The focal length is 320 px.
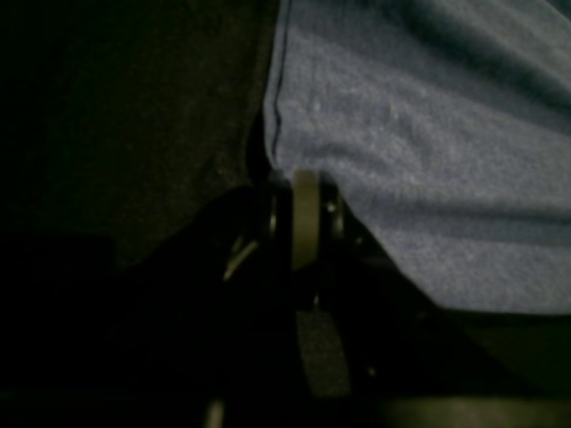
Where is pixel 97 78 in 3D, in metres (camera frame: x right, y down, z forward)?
(-0.072, -0.052, 0.127)

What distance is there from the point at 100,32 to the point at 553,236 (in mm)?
247

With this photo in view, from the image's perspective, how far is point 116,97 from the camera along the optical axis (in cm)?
12.8

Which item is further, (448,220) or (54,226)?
(448,220)

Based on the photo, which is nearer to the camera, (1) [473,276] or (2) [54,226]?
(2) [54,226]

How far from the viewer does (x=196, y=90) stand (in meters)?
0.138

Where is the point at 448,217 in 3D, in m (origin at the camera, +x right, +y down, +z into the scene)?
(0.080, 0.002, 0.155)

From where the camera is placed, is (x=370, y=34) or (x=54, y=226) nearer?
(x=54, y=226)

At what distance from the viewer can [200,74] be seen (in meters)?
0.140

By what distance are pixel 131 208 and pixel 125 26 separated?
0.079m

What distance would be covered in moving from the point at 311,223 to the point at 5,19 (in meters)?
0.140

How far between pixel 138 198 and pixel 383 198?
9.9 cm

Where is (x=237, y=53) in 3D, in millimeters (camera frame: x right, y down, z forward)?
(-22, -73, 148)

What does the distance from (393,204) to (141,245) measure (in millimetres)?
104

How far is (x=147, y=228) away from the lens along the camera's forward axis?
0.389 ft

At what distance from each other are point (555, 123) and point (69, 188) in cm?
26.3

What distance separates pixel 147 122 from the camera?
129mm

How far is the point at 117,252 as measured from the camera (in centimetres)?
11.4

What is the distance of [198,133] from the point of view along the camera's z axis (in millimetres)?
133

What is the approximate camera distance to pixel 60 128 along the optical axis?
119 mm

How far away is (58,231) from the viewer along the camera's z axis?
111 mm
